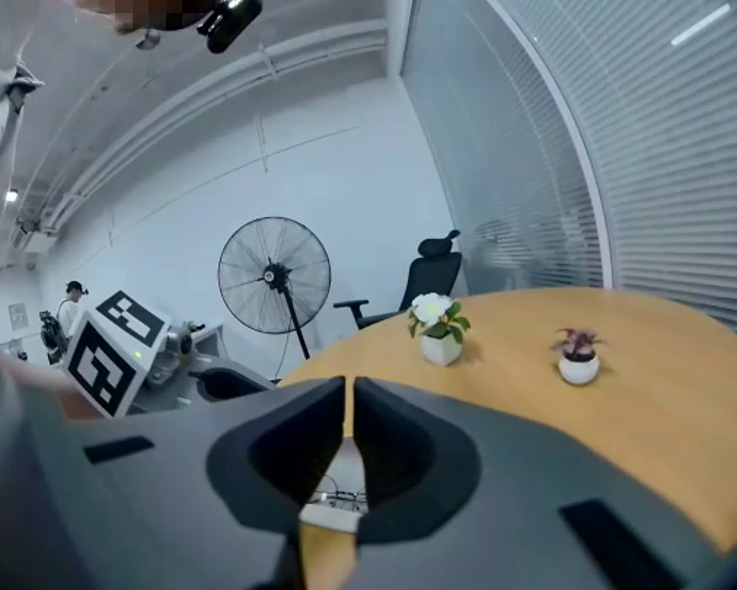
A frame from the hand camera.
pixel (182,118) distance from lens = 122 cm
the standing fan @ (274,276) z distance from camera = 137 cm
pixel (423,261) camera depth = 149 cm
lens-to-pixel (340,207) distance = 172 cm
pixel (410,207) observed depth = 168 cm
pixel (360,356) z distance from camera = 61 cm
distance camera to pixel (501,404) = 30 cm
